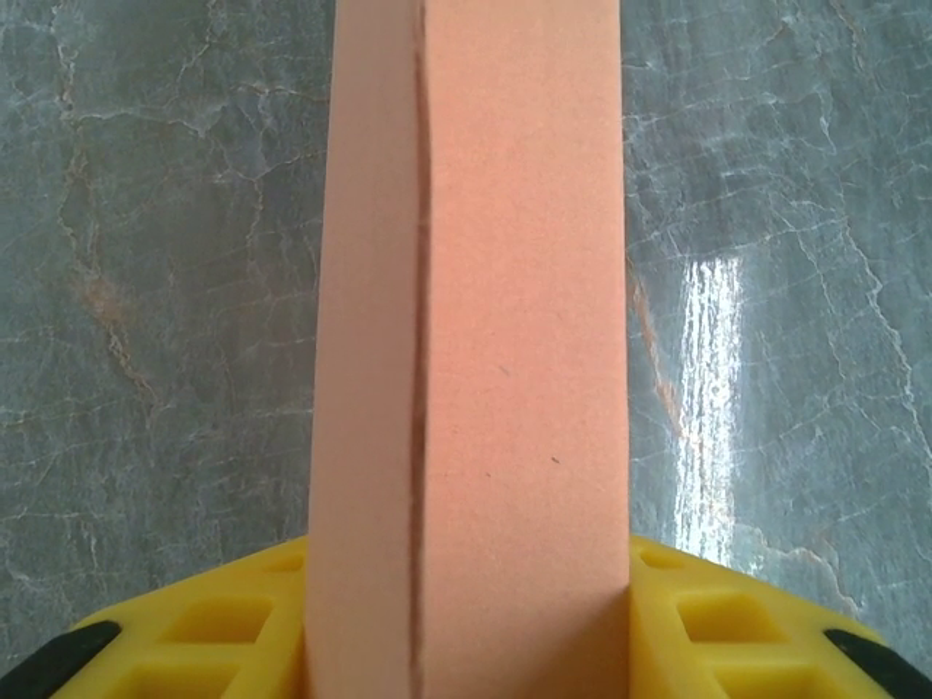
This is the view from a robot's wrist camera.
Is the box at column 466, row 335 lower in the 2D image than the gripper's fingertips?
no
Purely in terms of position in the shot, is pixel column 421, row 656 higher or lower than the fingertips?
lower
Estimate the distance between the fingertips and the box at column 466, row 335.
roughly 4.8 centimeters
